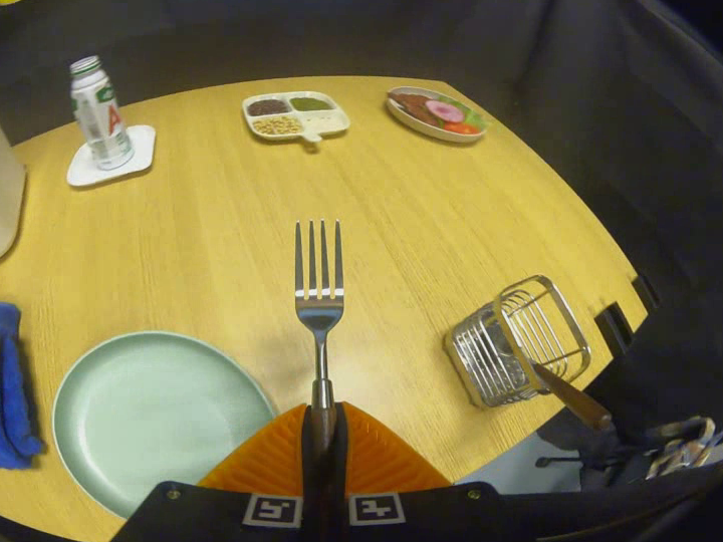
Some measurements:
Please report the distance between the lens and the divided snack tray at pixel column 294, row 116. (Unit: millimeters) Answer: 460 millimeters
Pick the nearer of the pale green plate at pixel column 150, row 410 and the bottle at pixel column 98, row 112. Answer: the pale green plate
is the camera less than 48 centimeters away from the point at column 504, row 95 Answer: no
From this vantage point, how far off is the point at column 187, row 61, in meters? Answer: 0.415 meters
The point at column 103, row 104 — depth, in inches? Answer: 9.8 inches
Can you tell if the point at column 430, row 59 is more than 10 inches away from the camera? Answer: yes
